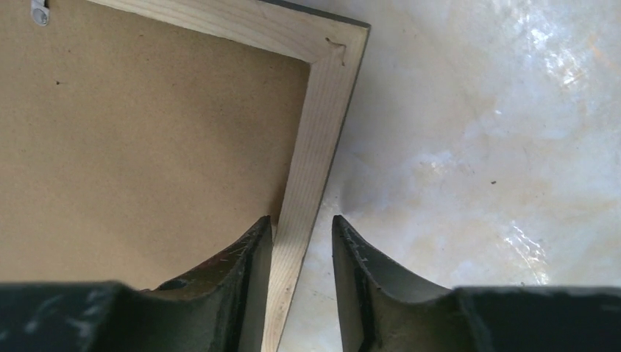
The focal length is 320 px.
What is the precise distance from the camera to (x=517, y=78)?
11.2 cm

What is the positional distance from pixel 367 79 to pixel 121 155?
0.417ft

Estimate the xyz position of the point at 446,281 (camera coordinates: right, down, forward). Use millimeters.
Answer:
(69, 54, 160)

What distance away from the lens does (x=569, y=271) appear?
141mm

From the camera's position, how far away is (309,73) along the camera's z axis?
127 mm

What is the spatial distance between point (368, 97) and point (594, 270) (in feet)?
0.41

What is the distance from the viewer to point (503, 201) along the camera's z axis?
0.13 m

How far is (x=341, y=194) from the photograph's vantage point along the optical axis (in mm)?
151

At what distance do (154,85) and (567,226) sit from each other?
0.19m

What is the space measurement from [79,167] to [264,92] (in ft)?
0.38

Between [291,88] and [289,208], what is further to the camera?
[289,208]

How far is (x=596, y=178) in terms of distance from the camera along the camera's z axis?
121 millimetres

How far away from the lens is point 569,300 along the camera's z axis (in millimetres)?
32

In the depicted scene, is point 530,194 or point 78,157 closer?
point 530,194

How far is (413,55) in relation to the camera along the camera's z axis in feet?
0.38

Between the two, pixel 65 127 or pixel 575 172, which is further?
pixel 65 127

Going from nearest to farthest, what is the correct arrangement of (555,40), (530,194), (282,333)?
1. (555,40)
2. (530,194)
3. (282,333)

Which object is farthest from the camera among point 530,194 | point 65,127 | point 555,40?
point 65,127

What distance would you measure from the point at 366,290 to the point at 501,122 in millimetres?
91

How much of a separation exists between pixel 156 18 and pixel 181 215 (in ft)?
0.31

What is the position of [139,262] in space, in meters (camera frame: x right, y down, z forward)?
(-0.105, 0.053, 0.193)

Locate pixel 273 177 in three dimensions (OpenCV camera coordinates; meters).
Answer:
(-0.018, 0.001, 0.151)

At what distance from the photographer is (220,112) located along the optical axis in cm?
14.2
